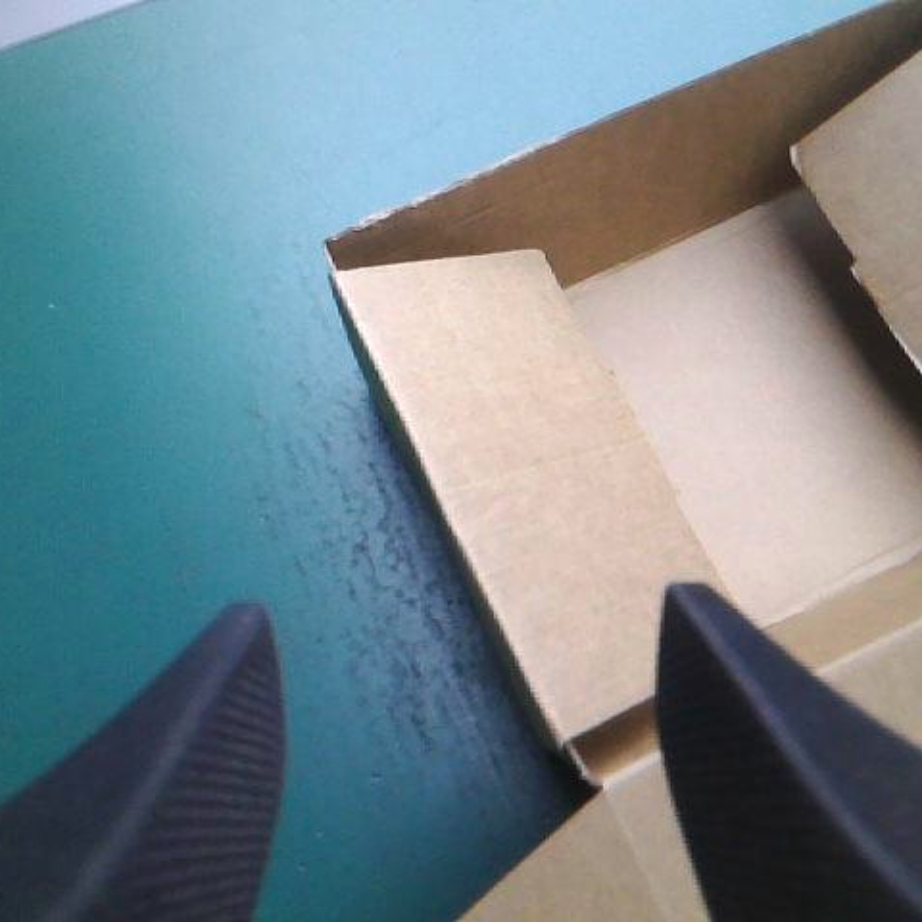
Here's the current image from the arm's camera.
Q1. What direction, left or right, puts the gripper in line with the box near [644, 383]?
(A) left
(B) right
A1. (B)

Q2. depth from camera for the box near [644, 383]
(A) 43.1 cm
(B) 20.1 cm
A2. (A)

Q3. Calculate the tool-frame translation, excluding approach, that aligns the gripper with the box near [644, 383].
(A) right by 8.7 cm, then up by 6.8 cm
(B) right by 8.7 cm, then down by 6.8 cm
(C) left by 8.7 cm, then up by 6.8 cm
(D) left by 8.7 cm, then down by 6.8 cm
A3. (B)

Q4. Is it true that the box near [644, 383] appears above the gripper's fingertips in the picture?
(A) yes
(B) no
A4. (A)

